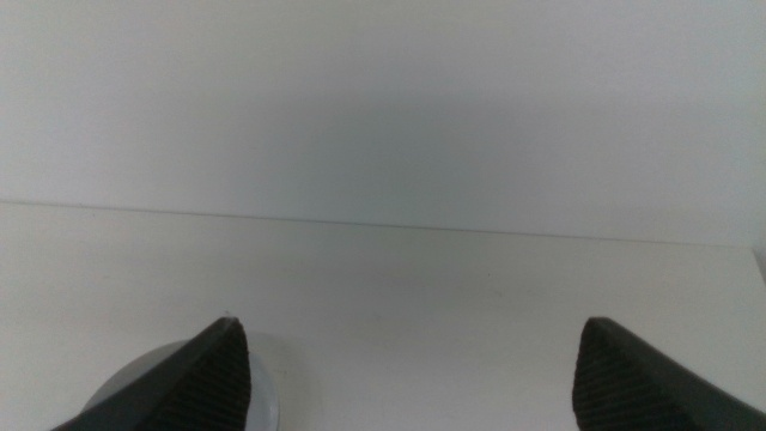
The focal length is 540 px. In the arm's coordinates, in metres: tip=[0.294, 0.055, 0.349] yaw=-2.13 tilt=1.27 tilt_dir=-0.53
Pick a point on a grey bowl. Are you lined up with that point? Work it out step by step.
Grey bowl: at (262, 400)
Going straight down, the gripper lands: below the picture
Gap right in the picture ≈ -0.156 m
Gap up in the picture ≈ 0.222 m
Picture right, in the arm's axes = (cos(yaw), sin(yaw)) = (cos(-2.13), sin(-2.13)) = (-0.531, -0.848)
Picture up, in the arm's axes = (-sin(yaw), cos(yaw)) = (0.848, -0.531)
Move = gap right * picture right + gap up * picture up = -0.156 * (-0.531, -0.848) + 0.222 * (0.848, -0.531) = (0.271, 0.014) m
Goal = tip + move = (0.294, 0.055) + (0.271, 0.014) = (0.565, 0.069) m
Distance to move = sqrt(0.271^2 + 0.014^2) = 0.271 m
Lined up (within 0.02 m)? 0.271 >= 0.02, so no
